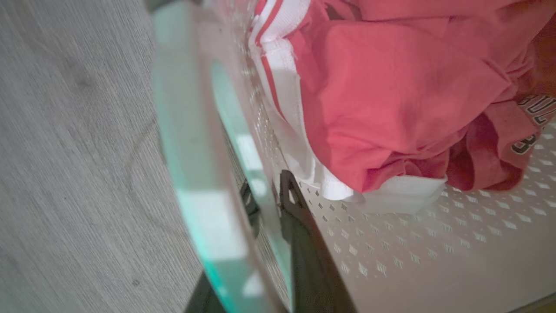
Operator: I'd like to know which is nearer the camera: point <93, 148> or point <485, 157>.
A: point <485, 157> B: point <93, 148>
Robot: A
Operator: I'd like to know which is nearer the camera: point <102, 142> or point <389, 251>.
A: point <389, 251> B: point <102, 142>
Robot: A
Operator: I'd like to know which is nearer the camera: point <439, 166> or point <324, 173>.
A: point <324, 173> B: point <439, 166>
Robot: A
Operator: What's the z-distance of point <512, 128> from the camera?
A: 311 mm B: 168 mm
Robot: B
